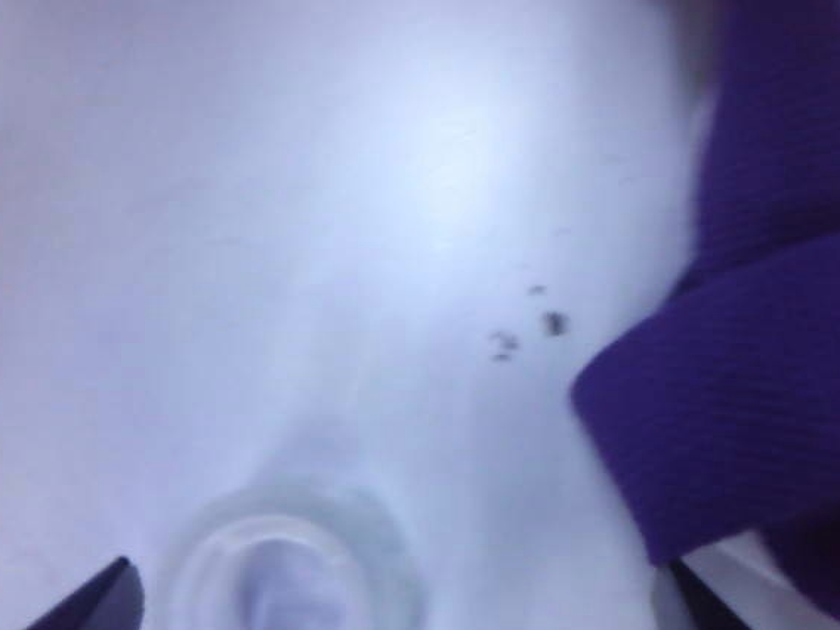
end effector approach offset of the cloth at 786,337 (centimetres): 0.9
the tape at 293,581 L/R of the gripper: left
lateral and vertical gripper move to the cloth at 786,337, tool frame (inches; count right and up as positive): [2.0, 1.3]
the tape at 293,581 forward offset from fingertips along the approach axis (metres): 0.026
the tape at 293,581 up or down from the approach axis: down
